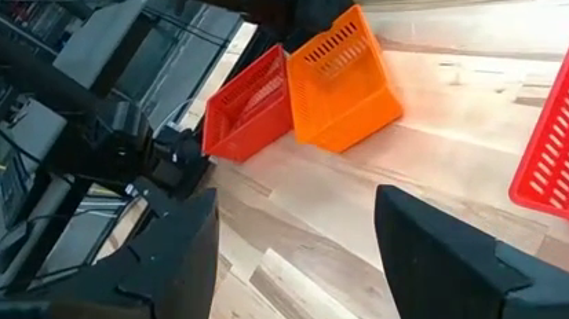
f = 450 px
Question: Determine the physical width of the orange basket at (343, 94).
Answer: Around 4.7 inches across.

